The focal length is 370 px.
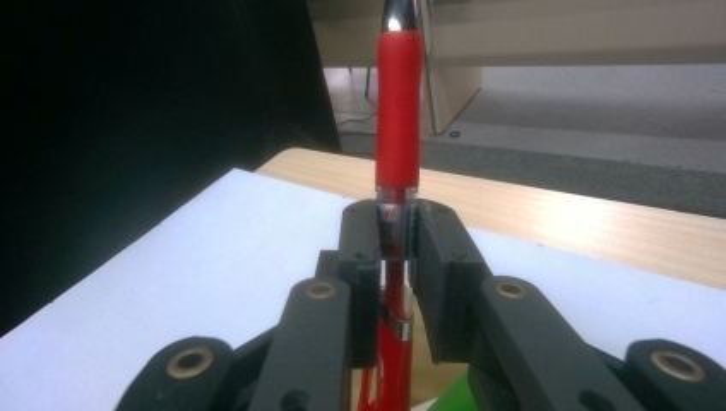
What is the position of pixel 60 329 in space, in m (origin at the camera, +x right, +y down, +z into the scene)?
(-0.275, 0.114, 0.337)

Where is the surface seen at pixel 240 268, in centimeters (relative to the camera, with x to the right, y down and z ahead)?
(-11.5, 5.9, 35.1)

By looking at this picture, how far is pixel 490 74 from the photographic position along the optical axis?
2332mm

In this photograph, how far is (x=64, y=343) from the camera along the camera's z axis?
323 mm

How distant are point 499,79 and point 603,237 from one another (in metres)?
2.176

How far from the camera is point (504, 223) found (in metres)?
0.350

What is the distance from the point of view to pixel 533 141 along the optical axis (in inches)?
65.38

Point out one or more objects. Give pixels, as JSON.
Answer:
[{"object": "red pen", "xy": [398, 129]}]

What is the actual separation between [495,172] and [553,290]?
136.1cm

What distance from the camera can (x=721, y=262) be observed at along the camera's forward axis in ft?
0.895

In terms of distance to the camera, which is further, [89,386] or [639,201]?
[639,201]

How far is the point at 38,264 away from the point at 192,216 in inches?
13.10

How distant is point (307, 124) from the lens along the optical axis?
3.767ft

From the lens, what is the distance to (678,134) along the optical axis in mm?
1481

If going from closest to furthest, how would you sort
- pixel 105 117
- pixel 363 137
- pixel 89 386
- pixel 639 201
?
pixel 89 386
pixel 105 117
pixel 639 201
pixel 363 137

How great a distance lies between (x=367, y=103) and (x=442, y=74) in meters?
0.694

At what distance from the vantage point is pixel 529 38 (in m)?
1.418

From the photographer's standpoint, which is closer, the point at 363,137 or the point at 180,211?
the point at 180,211
